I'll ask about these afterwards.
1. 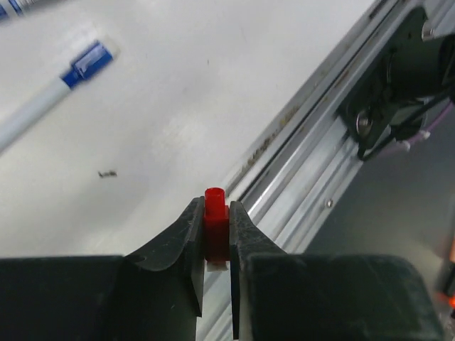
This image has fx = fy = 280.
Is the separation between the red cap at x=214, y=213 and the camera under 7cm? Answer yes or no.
No
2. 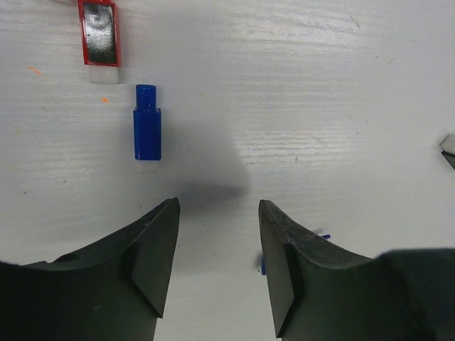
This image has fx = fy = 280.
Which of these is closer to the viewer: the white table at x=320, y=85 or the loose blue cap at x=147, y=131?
Closer: the loose blue cap
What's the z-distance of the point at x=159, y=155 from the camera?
Its depth is about 12.9cm.
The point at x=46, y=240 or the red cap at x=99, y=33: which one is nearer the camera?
It looks like the red cap at x=99, y=33 is nearer.
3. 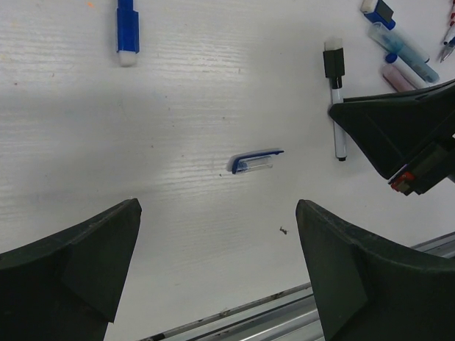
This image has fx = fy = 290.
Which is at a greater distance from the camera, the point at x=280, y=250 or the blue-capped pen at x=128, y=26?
The point at x=280, y=250, it's more distant.
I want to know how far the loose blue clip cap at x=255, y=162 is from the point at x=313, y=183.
Around 7.3cm, point to point.
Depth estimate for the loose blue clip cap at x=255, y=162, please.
The camera is 24.0cm from the loose blue clip cap at x=255, y=162.
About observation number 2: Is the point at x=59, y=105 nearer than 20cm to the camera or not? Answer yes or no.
Yes
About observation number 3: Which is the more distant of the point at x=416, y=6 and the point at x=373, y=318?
The farther one is the point at x=416, y=6.
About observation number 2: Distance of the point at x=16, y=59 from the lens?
The point at x=16, y=59 sits about 11.2cm away.
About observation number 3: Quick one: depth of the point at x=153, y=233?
21.5cm.
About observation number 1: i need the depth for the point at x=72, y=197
18.2cm or so.
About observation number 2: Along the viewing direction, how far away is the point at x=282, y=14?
12.7cm or so.
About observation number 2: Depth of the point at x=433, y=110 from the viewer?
About 16.6cm.
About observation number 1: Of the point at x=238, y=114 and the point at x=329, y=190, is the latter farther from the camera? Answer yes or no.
Yes
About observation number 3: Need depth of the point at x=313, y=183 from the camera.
Somewhere near 27.7cm.
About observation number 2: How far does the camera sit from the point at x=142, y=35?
Roughly 11.8cm from the viewpoint.
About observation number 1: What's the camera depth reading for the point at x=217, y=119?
Roughly 23.0cm.
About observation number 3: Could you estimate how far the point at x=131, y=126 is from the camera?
The camera is 19.0cm from the point at x=131, y=126.
